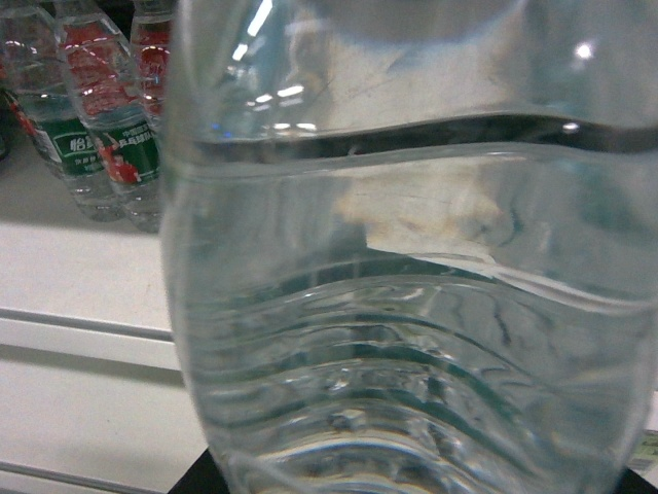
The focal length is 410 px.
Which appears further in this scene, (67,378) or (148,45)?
(67,378)

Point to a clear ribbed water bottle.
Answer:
[411,288]

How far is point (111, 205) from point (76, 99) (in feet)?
0.409

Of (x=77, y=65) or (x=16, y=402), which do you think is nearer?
(x=77, y=65)

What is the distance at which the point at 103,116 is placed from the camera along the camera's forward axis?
33.3 centimetres

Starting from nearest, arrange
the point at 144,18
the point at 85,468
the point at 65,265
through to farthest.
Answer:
the point at 144,18
the point at 65,265
the point at 85,468

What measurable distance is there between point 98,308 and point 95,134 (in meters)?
0.148

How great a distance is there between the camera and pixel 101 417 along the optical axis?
1.786 ft

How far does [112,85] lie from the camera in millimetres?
322

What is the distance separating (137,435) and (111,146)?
0.374 metres

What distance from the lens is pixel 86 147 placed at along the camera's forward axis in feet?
1.250

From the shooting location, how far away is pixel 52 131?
364mm

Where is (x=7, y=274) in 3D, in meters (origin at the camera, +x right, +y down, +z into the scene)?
(-0.310, 0.016, 0.385)

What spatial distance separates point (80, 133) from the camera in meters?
0.371

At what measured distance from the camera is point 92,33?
30.6 centimetres

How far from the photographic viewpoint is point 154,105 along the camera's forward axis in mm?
314

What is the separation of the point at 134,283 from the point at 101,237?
0.294 ft

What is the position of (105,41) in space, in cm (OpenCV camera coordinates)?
(-17.6, -16.4, 30.9)
